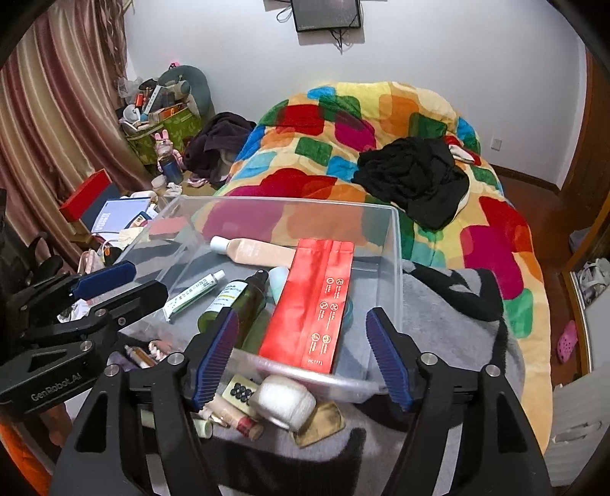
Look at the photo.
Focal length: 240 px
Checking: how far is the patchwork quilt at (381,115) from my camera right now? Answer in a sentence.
The depth of the patchwork quilt at (381,115) is 25.0 in.
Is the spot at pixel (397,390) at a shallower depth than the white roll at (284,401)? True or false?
true
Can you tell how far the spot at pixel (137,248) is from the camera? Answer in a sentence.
The camera sees the spot at pixel (137,248) at a depth of 8.3 in.
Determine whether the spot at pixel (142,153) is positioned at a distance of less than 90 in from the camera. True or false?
true
